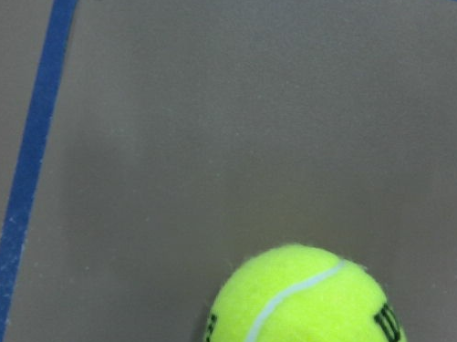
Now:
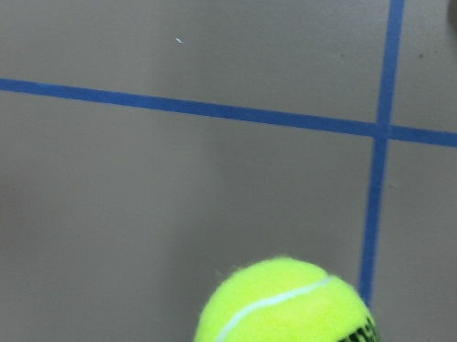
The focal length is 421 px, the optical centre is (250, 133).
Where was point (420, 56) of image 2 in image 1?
out of view
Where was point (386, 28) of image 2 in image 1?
out of view
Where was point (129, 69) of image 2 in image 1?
out of view
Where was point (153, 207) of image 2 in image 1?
out of view
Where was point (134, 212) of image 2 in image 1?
out of view
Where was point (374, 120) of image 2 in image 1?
out of view
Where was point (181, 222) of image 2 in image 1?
out of view
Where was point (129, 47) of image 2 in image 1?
out of view
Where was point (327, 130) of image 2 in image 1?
out of view
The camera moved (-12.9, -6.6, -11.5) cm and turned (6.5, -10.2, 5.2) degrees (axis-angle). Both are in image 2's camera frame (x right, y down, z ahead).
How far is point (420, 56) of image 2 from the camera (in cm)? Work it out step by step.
Same point in image 1: out of view, so can't triangulate
Depth ≈ 30.1 cm
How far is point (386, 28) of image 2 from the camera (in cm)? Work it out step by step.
Same point in image 1: out of view, so can't triangulate
Depth ≈ 30.5 cm
